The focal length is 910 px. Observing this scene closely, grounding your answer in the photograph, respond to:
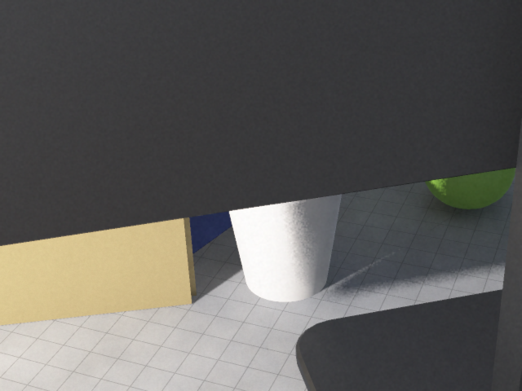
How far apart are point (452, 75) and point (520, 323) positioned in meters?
0.121

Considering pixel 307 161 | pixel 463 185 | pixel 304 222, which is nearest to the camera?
pixel 307 161

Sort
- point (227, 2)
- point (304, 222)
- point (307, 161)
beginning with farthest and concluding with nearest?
point (304, 222)
point (307, 161)
point (227, 2)

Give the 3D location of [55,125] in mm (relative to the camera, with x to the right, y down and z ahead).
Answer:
(-75, -26, 335)

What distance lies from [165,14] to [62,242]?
0.234 m

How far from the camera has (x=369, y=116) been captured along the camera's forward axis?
0.363m

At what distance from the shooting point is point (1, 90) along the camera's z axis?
0.324 metres

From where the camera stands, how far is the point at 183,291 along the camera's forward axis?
552 mm

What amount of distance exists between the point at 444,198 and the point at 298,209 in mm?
155

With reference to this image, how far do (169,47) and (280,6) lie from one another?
0.141 ft

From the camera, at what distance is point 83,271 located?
21.08 inches

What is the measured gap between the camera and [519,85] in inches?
14.65

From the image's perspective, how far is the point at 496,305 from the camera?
1.732ft

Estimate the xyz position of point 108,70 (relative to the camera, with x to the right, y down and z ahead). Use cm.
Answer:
(-5.5, -4.5, 33.0)

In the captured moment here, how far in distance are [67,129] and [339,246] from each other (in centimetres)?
30.2

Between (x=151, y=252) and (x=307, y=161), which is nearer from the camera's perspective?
(x=307, y=161)

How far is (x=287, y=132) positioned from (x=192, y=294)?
0.750 ft

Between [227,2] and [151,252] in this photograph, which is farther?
[151,252]

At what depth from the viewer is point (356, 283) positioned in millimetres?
570

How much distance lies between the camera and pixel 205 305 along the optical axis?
21.88 inches

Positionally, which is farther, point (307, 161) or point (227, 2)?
point (307, 161)

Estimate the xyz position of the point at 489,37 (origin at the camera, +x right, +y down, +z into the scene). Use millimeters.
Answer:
(90, -62, 358)

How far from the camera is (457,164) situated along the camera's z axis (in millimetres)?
384
